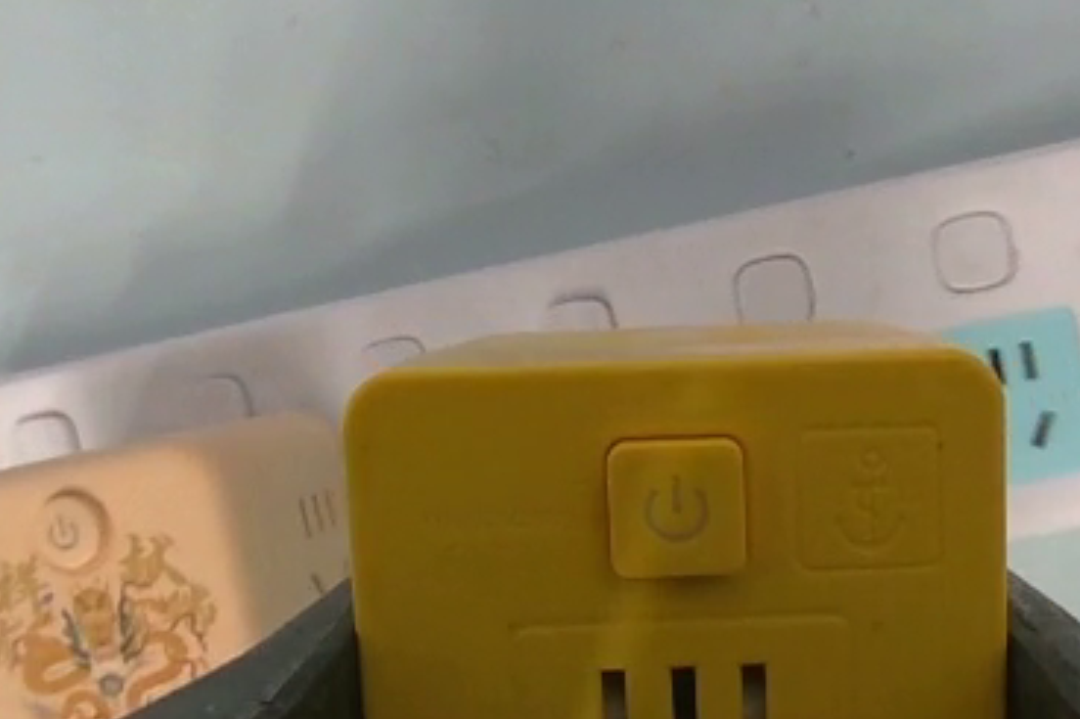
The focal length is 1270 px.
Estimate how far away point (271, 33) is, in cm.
30.3
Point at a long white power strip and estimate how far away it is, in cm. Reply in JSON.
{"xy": [1075, 253], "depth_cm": 25.6}
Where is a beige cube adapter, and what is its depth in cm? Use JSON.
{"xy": [142, 553], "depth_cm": 21.9}
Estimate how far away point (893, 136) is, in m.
0.29
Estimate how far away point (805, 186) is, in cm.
29.1
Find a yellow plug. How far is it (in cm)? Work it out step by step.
Position in the image: (679, 512)
Edge pixels: (361, 668), (1003, 642)
Span in the image = sqrt((1003 - 361)^2 + (668 - 642)^2) = 643 px
Actual span: about 5.7 cm
Distance = focal length * actual span / span in the image = 1270 * 5.7 / 643 = 11.3 cm
